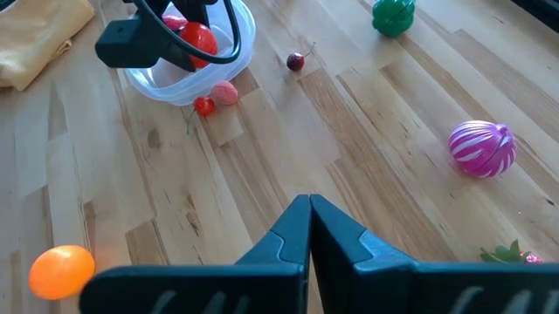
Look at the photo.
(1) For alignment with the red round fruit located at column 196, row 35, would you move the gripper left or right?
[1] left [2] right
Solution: 1
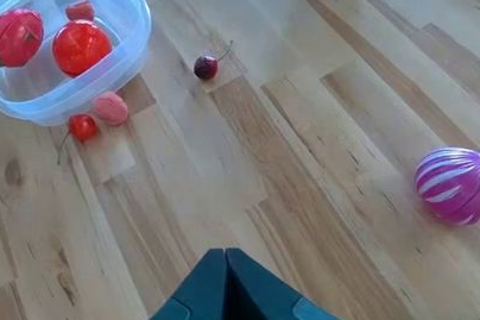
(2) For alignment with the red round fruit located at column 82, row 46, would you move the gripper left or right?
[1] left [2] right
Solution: 1
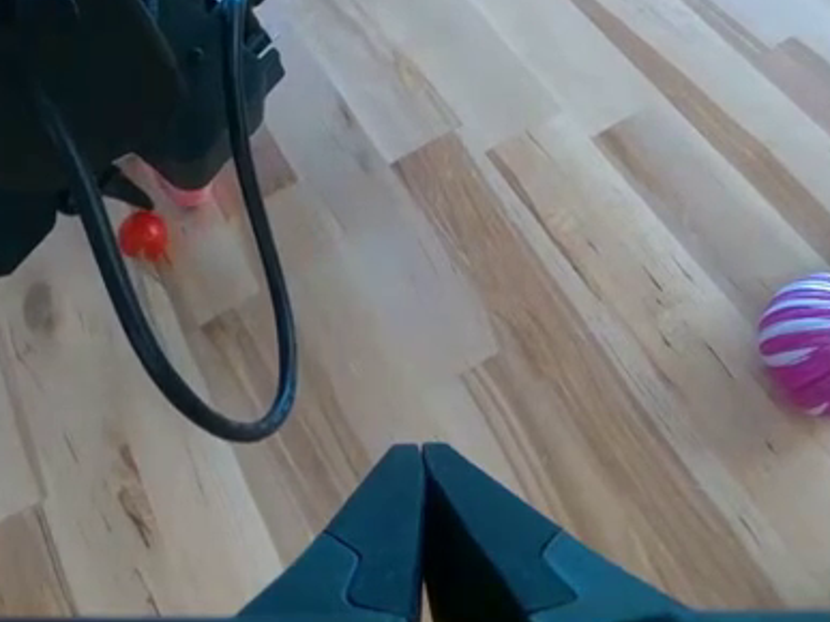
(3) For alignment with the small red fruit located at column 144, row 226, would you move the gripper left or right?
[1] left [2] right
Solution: 1
